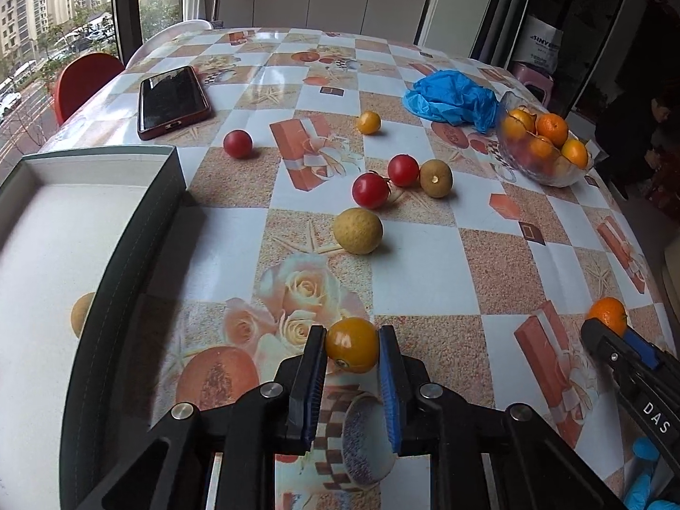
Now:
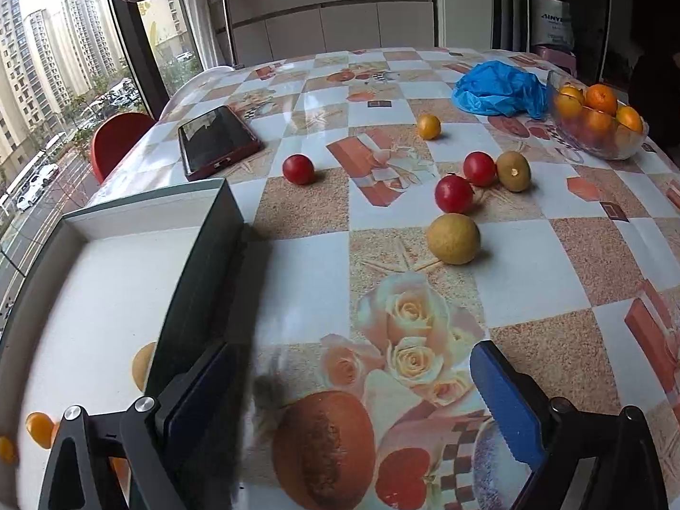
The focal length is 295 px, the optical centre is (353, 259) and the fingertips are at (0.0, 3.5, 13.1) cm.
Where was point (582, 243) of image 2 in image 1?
[487, 256]
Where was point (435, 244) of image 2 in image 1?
[338, 233]
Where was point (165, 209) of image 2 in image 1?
[116, 166]
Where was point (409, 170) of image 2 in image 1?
[338, 160]
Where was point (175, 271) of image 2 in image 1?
[118, 228]
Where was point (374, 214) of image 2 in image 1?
[294, 196]
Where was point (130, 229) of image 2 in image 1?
[82, 179]
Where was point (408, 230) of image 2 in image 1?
[320, 216]
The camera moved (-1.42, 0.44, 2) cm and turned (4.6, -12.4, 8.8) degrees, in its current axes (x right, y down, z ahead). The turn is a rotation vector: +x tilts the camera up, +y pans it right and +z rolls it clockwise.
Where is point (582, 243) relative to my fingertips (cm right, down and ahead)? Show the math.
Same point in image 1: (487, 256)
Lens distortion: too large to triangulate
Estimated depth ≈ 14.4 cm
Right of the camera ≈ 14.5 cm
Down from the camera ≈ -1.0 cm
Offset = (right, down, depth) - fingertips = (14.5, -1.0, 14.4) - (0.0, 3.5, 13.1) = (14.5, -4.5, 1.3) cm
Between the fingers? no
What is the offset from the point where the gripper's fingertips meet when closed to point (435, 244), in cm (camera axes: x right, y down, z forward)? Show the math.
Same point in image 1: (338, 233)
Lens distortion: too large to triangulate
Estimated depth ≈ 13.9 cm
Right of the camera = (x - centre x) · depth / focal length = (435 - 353) · 13.9 / 295 = 3.9 cm
Down from the camera = (y - centre y) · depth / focal length = (244 - 259) · 13.9 / 295 = -0.7 cm
Offset = (right, down, depth) - fingertips = (3.9, -0.7, 13.9) - (0.0, 3.5, 13.1) = (3.9, -4.2, 0.8) cm
Between the fingers? no
